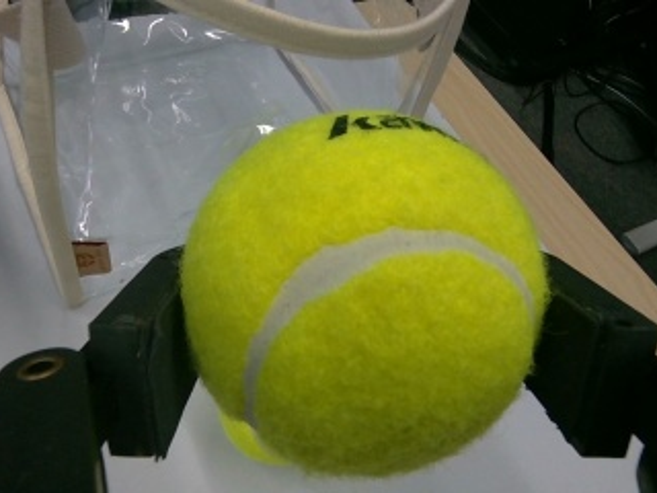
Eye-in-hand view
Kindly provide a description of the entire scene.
A bright yellow tennis ball with a pale curved seam and partial black lettering is held between two dark gripper jaws, and part of another yellow object is visible beneath it. Behind it, a clear plastic bag with cream straps and a small brown label lies on a white surface. A wood-toned edge runs along the right side, with dark cables on the floor beyond it.

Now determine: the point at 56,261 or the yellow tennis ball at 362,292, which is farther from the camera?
the point at 56,261

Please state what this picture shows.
The picture shows a yellow tennis ball held between the dark jaws of a gripper, above a white surface with a clear plastic bag on it.

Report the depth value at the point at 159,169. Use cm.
around 33.2 cm

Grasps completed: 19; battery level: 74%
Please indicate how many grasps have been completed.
19 grasps

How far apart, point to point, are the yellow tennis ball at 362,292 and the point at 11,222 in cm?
around 31.7 cm

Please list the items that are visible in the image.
A yellow tennis ball, dark gripper jaws, a clear bag with cream straps, a small brown label and dark cables are visible.

